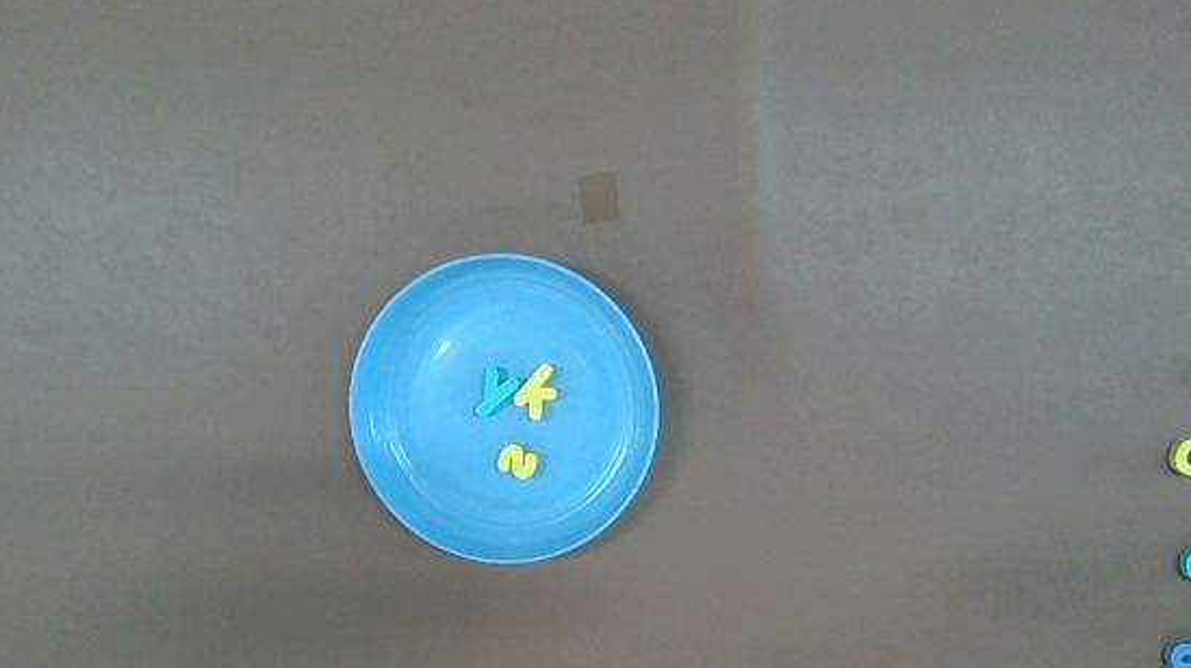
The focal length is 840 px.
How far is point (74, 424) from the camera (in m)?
0.57
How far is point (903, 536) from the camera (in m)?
0.56
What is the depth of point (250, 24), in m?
0.53
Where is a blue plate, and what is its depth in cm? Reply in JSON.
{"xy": [456, 350], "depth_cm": 54.6}
